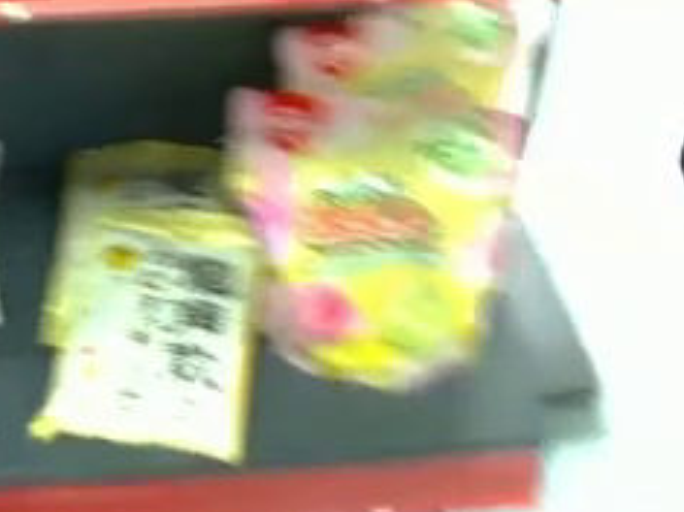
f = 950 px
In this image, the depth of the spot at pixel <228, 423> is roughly 25 in.
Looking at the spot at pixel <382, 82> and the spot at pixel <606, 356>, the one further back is the spot at pixel <606, 356>.
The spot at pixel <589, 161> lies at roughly 63 in from the camera.
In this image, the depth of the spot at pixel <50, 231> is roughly 29 in.
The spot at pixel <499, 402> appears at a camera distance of 27 in.
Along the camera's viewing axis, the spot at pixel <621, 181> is 63 in out.
